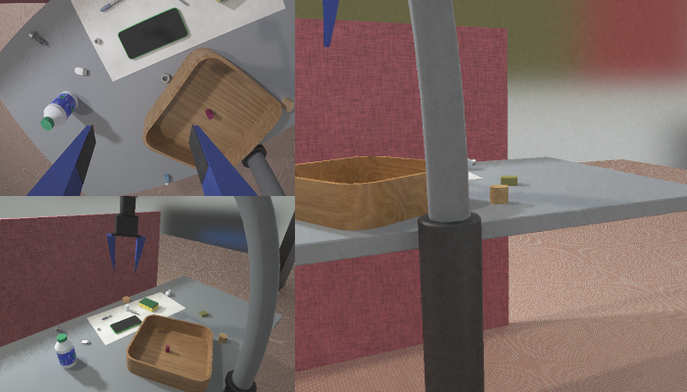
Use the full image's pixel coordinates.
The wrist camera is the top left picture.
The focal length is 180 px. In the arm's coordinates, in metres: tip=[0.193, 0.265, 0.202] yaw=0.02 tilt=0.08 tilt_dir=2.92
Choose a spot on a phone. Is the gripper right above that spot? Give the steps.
Phone: at (153, 33)
Going straight down, the gripper lands at: (153, 51)
Error right in the image ~ 0.001 m
Error up in the image ~ 0.043 m
Image right, in the arm's axes = (cos(yaw), sin(yaw)) = (cos(0.02), sin(0.02)) = (1.000, 0.020)
Image up, in the arm's axes = (-sin(yaw), cos(yaw)) = (-0.020, 1.000)
Move = error right * image right + error up * image up = 0.001 * (1.000, 0.020) + 0.043 * (-0.020, 1.000) = (0.000, 0.043) m
New position = tip + move = (0.193, 0.265) + (0.000, 0.043) = (0.193, 0.308) m
Length of the move = sqrt(0.000**2 + 0.043**2) = 0.043 m
Lined up (within 0.02 m)? 0.043 >= 0.02, so no
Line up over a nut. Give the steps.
Nut: at (165, 80)
Going straight down, the gripper lands at: (153, 51)
Error right in the image ~ 0.032 m
Error up in the image ~ -0.065 m
Image right, in the arm's axes = (cos(yaw), sin(yaw)) = (cos(0.02), sin(0.02)) = (1.000, 0.020)
Image up, in the arm's axes = (-sin(yaw), cos(yaw)) = (-0.020, 1.000)
Move = error right * image right + error up * image up = 0.032 * (1.000, 0.020) + (-0.065) * (-0.020, 1.000) = (0.033, -0.064) m
New position = tip + move = (0.193, 0.265) + (0.033, -0.064) = (0.226, 0.201) m
Length of the move = sqrt(0.033**2 + (-0.064)**2) = 0.072 m
Lined up before moving (within 0.02 m)? 0.072 >= 0.02, so no
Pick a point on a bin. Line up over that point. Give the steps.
Bin: at (218, 94)
Going straight down, the gripper lands at: (153, 51)
Error right in the image ~ 0.165 m
Error up in the image ~ -0.101 m
Image right, in the arm's axes = (cos(yaw), sin(yaw)) = (cos(0.02), sin(0.02)) = (1.000, 0.020)
Image up, in the arm's axes = (-sin(yaw), cos(yaw)) = (-0.020, 1.000)
Move = error right * image right + error up * image up = 0.165 * (1.000, 0.020) + (-0.101) * (-0.020, 1.000) = (0.167, -0.098) m
New position = tip + move = (0.193, 0.265) + (0.167, -0.098) = (0.360, 0.167) m
Length of the move = sqrt(0.167**2 + (-0.098)**2) = 0.194 m
Lined up before moving (within 0.02 m)? 0.194 >= 0.02, so no
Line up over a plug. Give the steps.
Plug: at (109, 4)
Going straight down, the gripper lands at: (153, 51)
Error right in the image ~ -0.092 m
Error up in the image ~ 0.107 m
Image right, in the arm's axes = (cos(yaw), sin(yaw)) = (cos(0.02), sin(0.02)) = (1.000, 0.020)
Image up, in the arm's axes = (-sin(yaw), cos(yaw)) = (-0.020, 1.000)
Move = error right * image right + error up * image up = -0.092 * (1.000, 0.020) + 0.107 * (-0.020, 1.000) = (-0.094, 0.105) m
New position = tip + move = (0.193, 0.265) + (-0.094, 0.105) = (0.099, 0.370) m
Length of the move = sqrt((-0.094)**2 + 0.105**2) = 0.141 m
Lined up before moving (within 0.02 m)? 0.141 >= 0.02, so no
